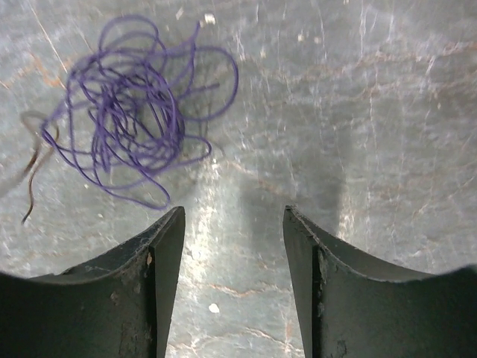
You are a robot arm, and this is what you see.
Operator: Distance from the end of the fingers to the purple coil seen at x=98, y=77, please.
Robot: 15.7 cm in a straight line.
